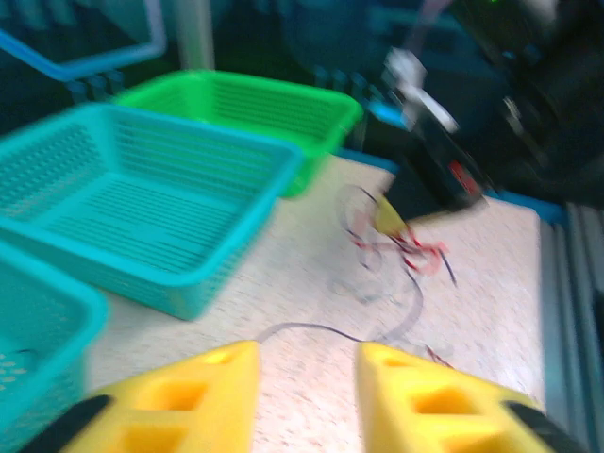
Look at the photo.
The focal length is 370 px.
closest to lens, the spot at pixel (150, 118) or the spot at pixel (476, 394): the spot at pixel (476, 394)
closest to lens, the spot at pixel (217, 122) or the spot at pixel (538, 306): the spot at pixel (538, 306)
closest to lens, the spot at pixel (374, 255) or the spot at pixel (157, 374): the spot at pixel (157, 374)
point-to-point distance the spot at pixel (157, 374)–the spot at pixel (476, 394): 0.060 m
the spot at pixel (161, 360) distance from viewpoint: 0.345 m
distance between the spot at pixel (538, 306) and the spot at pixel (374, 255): 0.195 m
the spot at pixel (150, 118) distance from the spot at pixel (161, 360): 0.341 m
